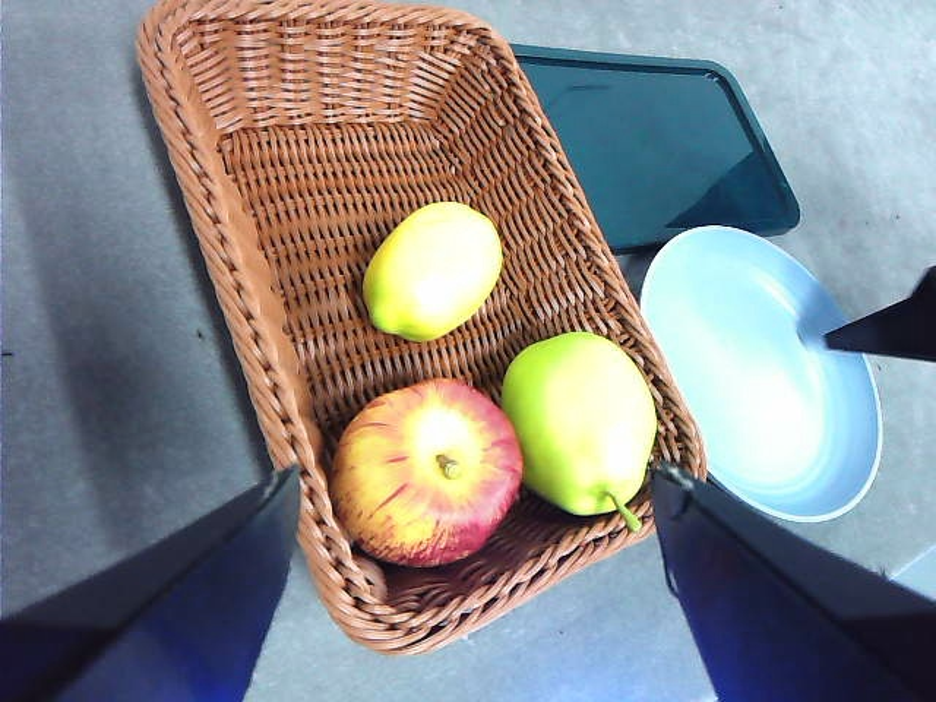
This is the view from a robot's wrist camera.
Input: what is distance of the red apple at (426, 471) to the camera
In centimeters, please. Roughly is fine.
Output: About 24 centimeters.
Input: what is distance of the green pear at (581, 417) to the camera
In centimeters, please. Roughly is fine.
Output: About 28 centimeters.
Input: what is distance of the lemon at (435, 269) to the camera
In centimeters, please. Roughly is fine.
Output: About 30 centimeters.
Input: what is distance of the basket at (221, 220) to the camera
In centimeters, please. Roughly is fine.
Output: About 26 centimeters.
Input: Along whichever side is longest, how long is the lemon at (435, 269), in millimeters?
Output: About 78 millimeters.
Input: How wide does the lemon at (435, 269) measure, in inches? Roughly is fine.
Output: About 2 inches.
